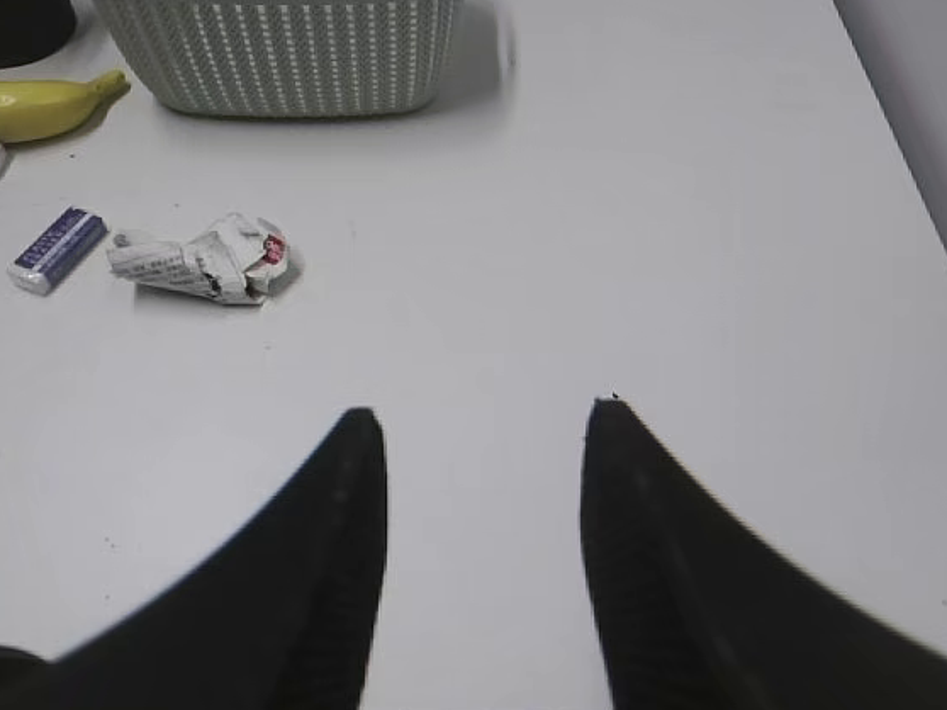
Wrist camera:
<question>Based on the hand-eye camera, up or down to aim at the perforated green basket near (275, 5)?</question>
<answer>Up, toward the perforated green basket near (275, 5).</answer>
<question>Give the along-axis distance from the fingertip plane to the perforated green basket near (275, 5). (Unit: centimetres)</question>
<answer>Looks like 35.1 cm.</answer>
<question>How should I move, left or right, to get my gripper in line with the perforated green basket near (275, 5)?</question>
<answer>Left.</answer>
<question>Is the tool tip left of the waste paper near (207, 259)?</question>
<answer>No.</answer>
<question>The waste paper near (207, 259): still ahead of the fingertips after they advance 20 cm in the direction they face?</question>
<answer>Yes.</answer>
